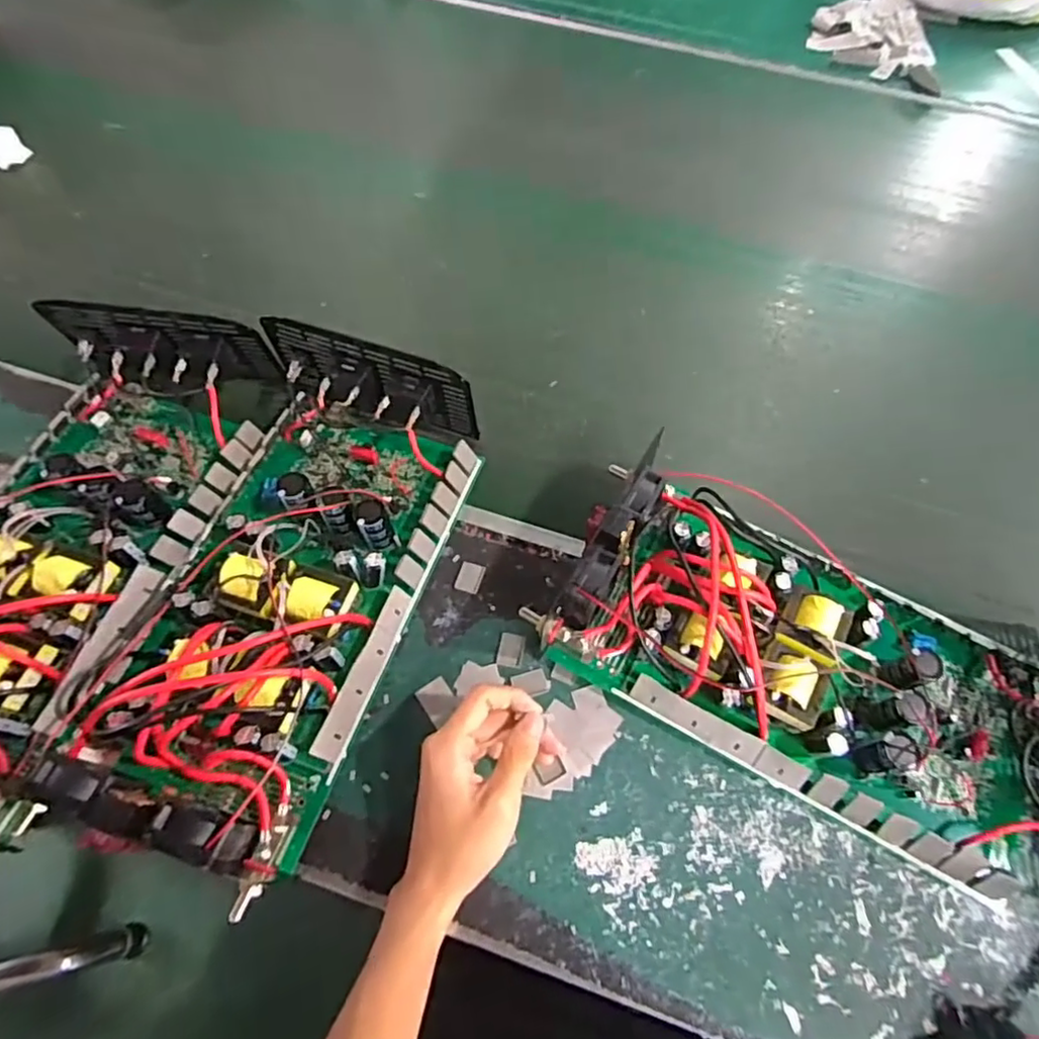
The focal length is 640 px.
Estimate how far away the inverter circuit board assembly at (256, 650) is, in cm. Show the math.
Endpoints: (233, 321), (233, 923)
True span ~ 44.3 cm
Span in pixels = 923 - 321 = 602 px
Distance = focal length * true span / span in pixels = 640 * 44.3 / 602 = 47.1 cm
